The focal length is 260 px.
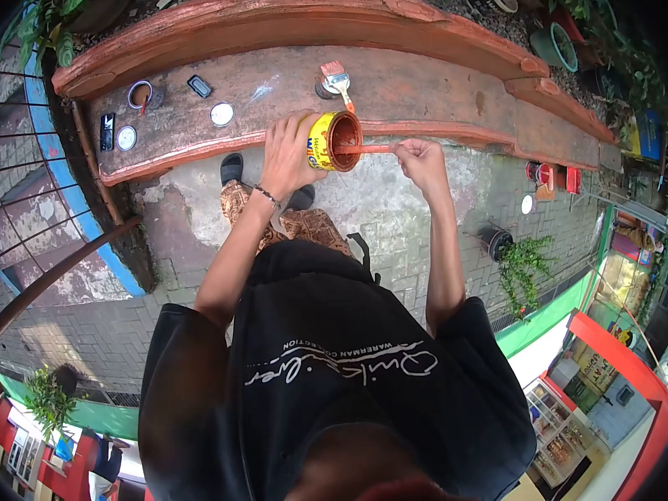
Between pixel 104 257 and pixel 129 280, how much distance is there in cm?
20.2

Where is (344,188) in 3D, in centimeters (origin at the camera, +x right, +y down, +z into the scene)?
(6.2, -35.5, 144.1)

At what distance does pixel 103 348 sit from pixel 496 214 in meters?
3.454

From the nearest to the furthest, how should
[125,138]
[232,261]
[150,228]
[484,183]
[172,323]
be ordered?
[172,323]
[232,261]
[125,138]
[150,228]
[484,183]

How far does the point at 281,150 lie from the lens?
39.3 centimetres

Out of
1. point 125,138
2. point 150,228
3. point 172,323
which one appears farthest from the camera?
point 150,228

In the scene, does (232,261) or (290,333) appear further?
(232,261)

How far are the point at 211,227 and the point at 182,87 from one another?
2.542 ft

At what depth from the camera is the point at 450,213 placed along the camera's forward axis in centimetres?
36.4

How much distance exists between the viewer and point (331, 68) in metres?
0.700

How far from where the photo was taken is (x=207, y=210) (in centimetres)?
125.6

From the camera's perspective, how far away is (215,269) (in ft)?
1.226

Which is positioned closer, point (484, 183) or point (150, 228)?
point (150, 228)

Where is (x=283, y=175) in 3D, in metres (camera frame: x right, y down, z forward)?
(-0.082, -0.124, 0.404)

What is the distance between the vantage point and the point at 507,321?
2724 millimetres

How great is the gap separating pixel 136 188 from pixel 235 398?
137.3 centimetres

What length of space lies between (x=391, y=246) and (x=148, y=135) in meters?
1.486

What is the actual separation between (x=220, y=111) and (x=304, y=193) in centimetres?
64.3

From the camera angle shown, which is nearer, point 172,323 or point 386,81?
point 172,323

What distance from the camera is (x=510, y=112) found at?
108.0 centimetres

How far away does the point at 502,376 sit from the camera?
0.213 m

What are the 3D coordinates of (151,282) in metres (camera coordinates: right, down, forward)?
(-1.078, 0.189, 1.228)

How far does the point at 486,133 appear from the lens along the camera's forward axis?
1088 mm
